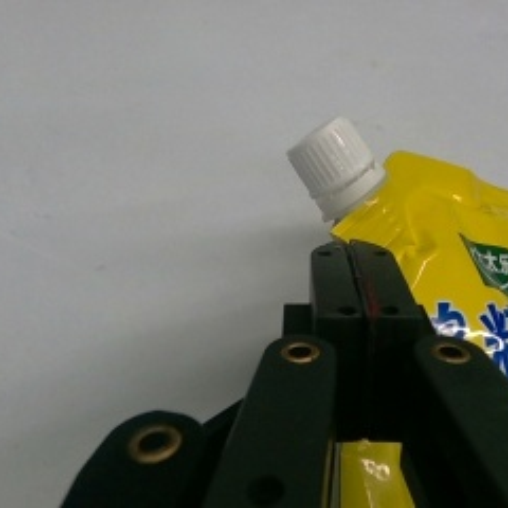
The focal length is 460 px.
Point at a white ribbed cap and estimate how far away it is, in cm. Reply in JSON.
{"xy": [337, 164], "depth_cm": 10.8}
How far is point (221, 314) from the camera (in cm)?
16.7
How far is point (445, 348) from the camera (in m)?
0.073
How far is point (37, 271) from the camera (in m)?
0.161
